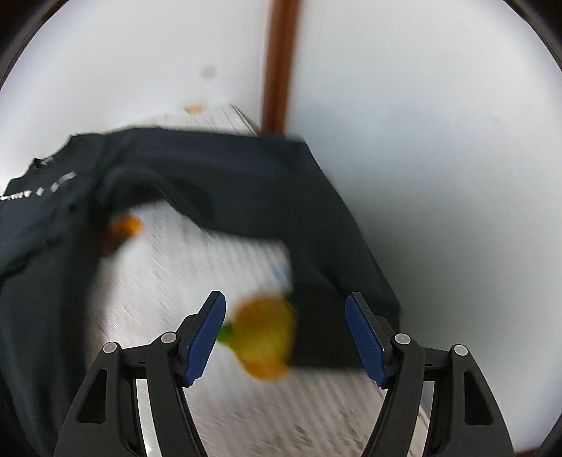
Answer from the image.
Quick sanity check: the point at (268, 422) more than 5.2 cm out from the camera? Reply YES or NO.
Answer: YES.
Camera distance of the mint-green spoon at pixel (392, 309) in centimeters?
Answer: Not in the image.
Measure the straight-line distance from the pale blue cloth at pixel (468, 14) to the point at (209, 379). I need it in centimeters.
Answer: Not in view.
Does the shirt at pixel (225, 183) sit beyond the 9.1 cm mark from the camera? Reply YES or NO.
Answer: YES.
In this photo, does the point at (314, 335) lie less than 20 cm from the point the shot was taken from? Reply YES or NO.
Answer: YES.
